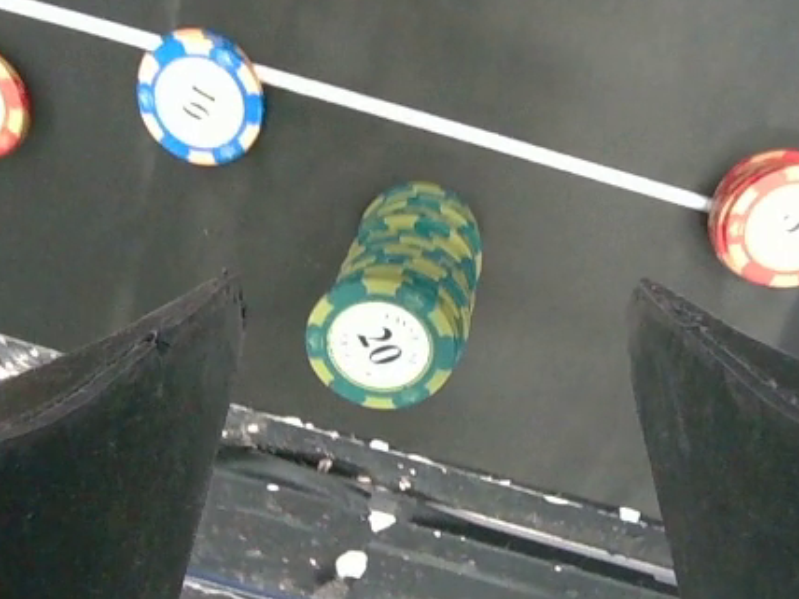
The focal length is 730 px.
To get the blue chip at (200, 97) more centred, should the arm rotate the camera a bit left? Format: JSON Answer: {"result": "yes"}
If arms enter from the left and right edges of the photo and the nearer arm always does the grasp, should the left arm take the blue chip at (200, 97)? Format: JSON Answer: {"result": "yes"}
